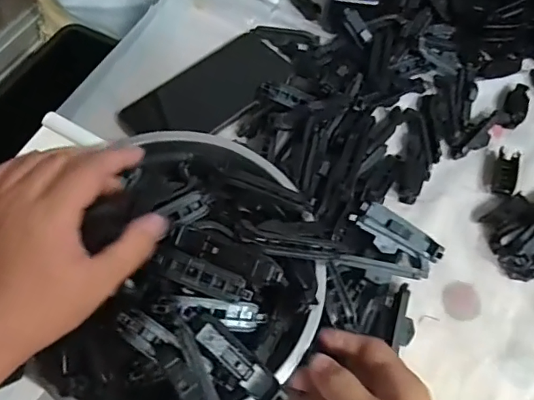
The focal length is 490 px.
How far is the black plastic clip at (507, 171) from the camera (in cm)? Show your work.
Edges: (503, 146), (495, 193)
Physical size ≈ 4.3 cm
Size in pixels = √((503 - 495)² + (193 - 146)²) = 48 px
Distance = focal length · physical size / size in pixels = 490 · 4.3 / 48 = 43.9 cm
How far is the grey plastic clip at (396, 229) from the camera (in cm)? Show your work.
Edges: (359, 210), (442, 256)
Physical size ≈ 7.7 cm
Size in pixels = √((442 - 359)² + (256 - 210)²) = 95 px
Distance = focal length · physical size / size in pixels = 490 · 7.7 / 95 = 39.7 cm
